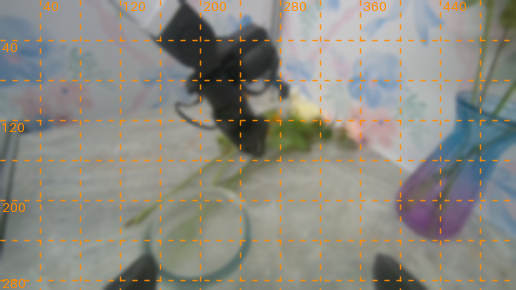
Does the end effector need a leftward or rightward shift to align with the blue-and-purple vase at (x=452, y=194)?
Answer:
right
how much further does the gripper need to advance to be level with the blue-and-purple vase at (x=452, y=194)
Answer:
about 222 mm
